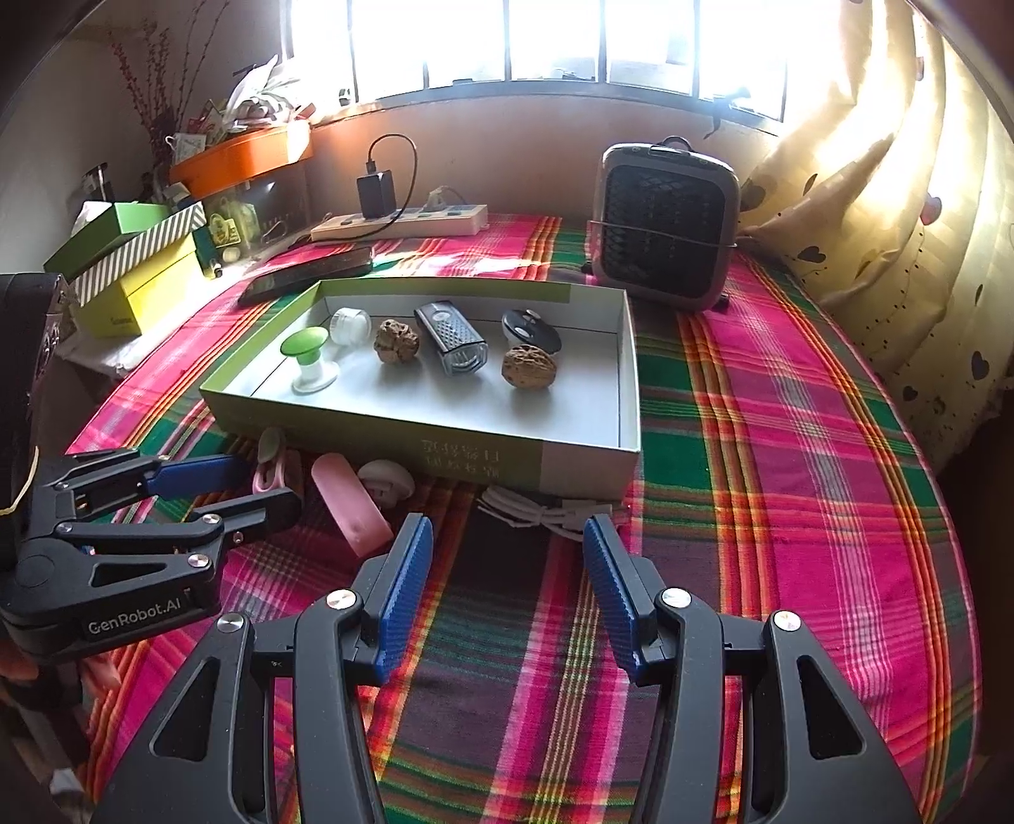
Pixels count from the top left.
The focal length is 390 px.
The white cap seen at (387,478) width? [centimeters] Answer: I'd say 1.9 cm.
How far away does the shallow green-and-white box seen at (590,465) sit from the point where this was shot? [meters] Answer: Somewhere near 0.151 m.
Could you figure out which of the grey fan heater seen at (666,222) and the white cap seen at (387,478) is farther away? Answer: The grey fan heater, I'd say.
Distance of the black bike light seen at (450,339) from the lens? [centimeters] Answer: 22.4 cm, roughly.
